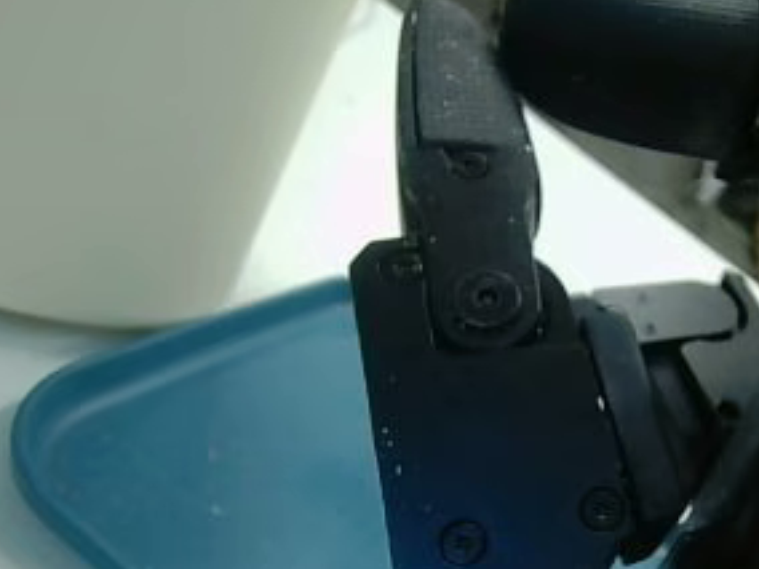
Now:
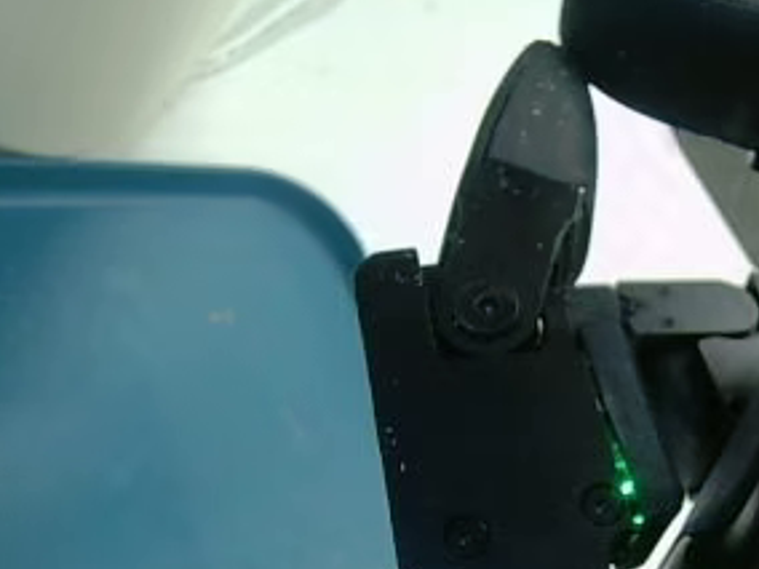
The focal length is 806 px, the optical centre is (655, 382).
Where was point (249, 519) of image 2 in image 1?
hidden
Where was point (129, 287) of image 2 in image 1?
[303, 411]
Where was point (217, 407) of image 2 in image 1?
hidden
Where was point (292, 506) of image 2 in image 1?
hidden
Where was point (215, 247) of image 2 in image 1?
[340, 355]
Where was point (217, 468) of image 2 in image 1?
hidden
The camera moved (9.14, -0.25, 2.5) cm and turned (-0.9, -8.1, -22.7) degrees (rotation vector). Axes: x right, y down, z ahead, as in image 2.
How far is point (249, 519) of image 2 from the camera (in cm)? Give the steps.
Same point in image 1: hidden, so can't triangulate
Depth ≈ 24.7 cm
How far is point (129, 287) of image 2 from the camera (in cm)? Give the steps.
Same point in image 1: (303, 411)
Lens distortion: small
Corrected for the turn = (303, 411) rotated by (0.9, 8.1, 22.7) degrees = (446, 288)
Disparity in x = 446 − 129 = 317 px
Pixels from centre = 446 − 655 = -209 px
Depth = (focal length × move right − pixels from centre × move ahead) / disparity = (806 × 9.14 − (-209) × 2.5) / 317 = (7366.84 − (-522.5)) / 317 = 7889.34 / 317 = 24.9 cm
